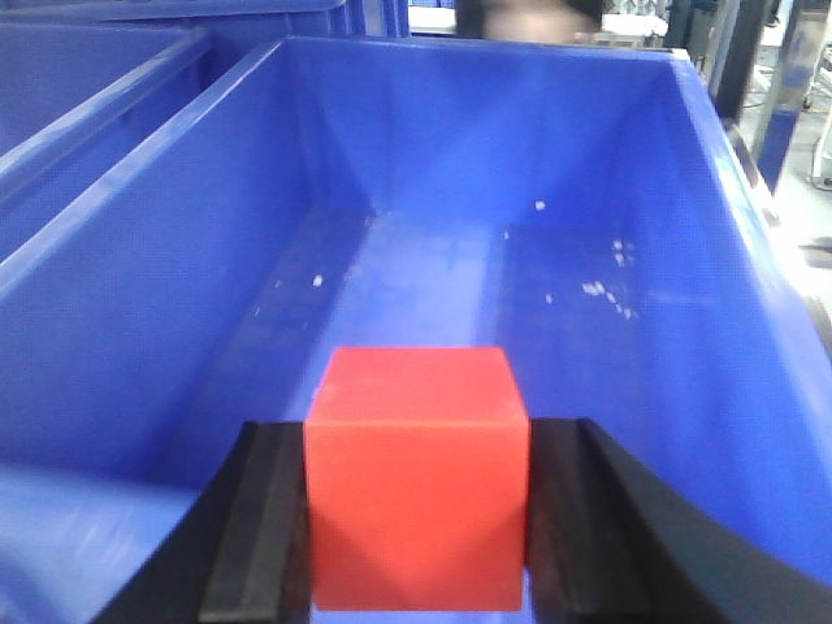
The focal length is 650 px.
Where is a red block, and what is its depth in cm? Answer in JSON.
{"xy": [416, 475], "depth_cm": 9.8}
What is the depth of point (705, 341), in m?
0.344
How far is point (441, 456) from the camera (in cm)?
9.7
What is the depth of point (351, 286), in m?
0.556
